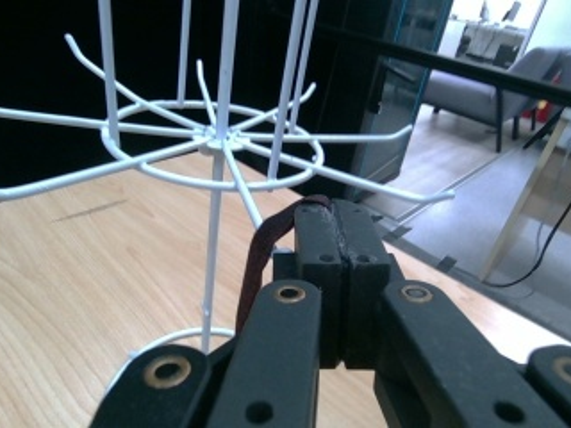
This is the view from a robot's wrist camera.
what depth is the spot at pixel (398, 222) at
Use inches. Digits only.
70.7

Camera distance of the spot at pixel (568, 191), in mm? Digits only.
1197

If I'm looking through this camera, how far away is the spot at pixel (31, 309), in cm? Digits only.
33.3

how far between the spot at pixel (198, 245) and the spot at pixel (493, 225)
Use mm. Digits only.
1840

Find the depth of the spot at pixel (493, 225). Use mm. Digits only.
1888

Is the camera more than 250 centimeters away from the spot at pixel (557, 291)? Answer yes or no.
no

